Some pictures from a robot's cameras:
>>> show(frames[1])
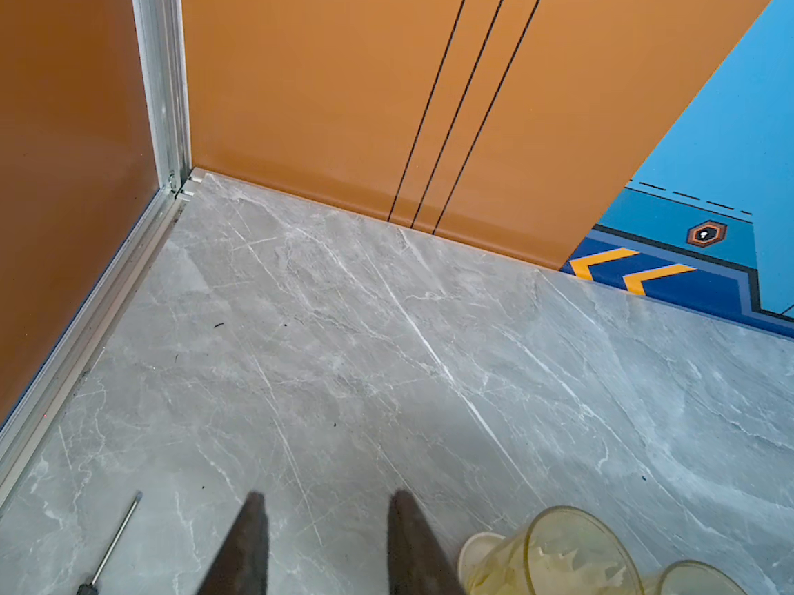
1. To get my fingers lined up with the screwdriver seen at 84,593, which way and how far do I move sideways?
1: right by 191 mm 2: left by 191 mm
2
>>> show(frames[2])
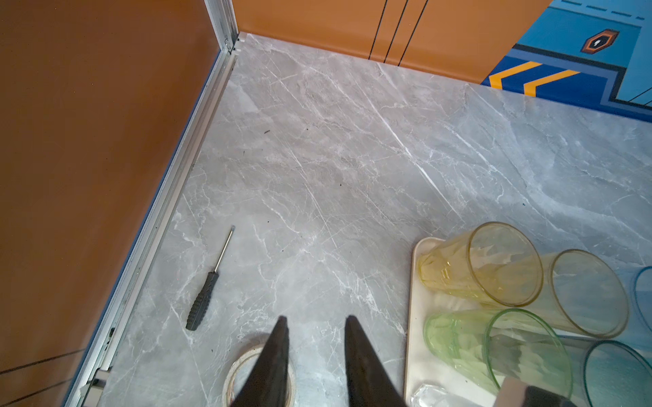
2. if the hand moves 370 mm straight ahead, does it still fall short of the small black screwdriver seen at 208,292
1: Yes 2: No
2
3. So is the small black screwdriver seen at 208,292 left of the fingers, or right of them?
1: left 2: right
1
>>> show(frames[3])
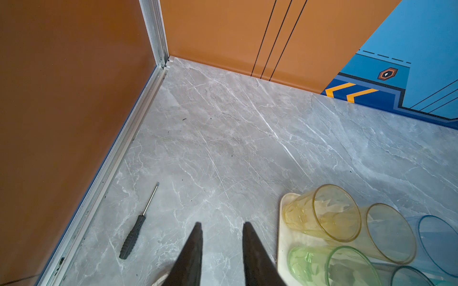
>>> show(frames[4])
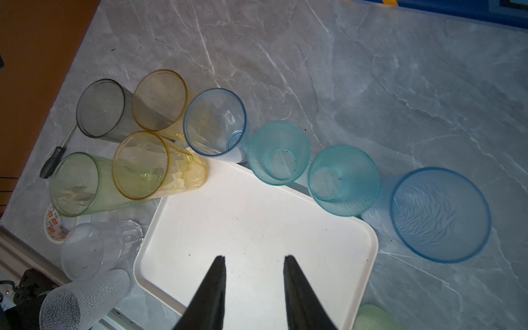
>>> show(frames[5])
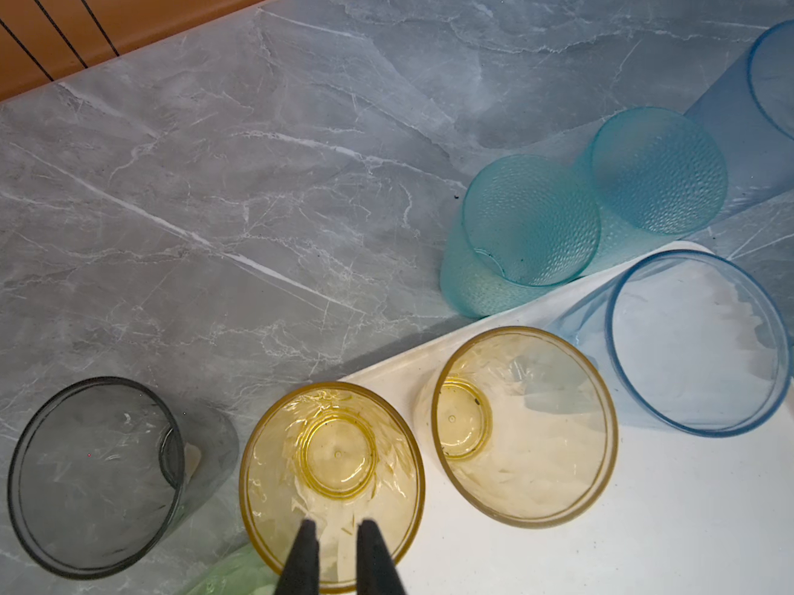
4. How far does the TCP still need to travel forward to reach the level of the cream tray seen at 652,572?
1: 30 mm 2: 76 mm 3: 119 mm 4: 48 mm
3
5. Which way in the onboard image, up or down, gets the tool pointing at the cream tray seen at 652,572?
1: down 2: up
1
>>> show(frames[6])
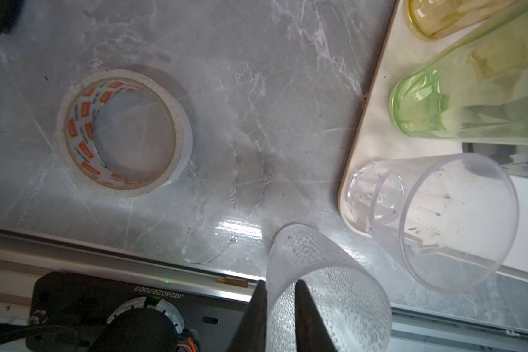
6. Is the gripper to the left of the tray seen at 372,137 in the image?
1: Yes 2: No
1
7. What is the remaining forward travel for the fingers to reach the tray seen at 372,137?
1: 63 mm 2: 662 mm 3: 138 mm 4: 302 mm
3
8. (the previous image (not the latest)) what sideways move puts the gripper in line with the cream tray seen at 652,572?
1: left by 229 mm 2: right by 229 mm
2
